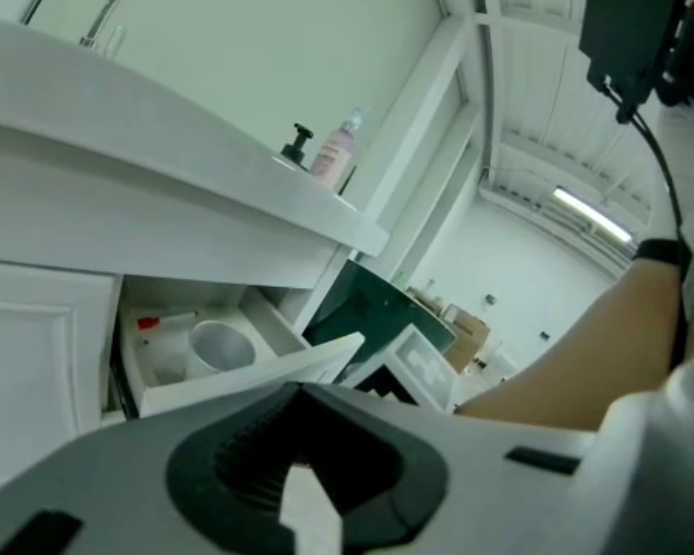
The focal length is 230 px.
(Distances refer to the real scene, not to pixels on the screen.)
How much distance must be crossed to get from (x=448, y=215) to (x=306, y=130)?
8.708ft

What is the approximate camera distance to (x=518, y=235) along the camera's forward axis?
10.948 ft

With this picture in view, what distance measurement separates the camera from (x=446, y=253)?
3689 mm

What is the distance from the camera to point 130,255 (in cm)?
13.6

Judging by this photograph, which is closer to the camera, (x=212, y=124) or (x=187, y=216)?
(x=212, y=124)

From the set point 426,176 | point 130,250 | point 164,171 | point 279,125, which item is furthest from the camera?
point 426,176

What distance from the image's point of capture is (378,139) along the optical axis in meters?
1.277

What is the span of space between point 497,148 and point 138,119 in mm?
3463

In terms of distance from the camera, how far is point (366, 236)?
0.347 m

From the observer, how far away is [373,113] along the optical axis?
117.5 cm

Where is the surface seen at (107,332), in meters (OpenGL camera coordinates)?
(-0.219, -0.054, -0.145)

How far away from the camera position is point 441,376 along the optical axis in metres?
0.165

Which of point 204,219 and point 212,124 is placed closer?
point 212,124

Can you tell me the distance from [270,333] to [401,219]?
6.505ft

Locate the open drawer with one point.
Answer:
(225, 378)

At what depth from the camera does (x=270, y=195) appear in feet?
0.575

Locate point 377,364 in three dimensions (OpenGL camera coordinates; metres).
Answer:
(0.020, -0.056, -0.147)

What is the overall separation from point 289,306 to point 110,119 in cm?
36.6
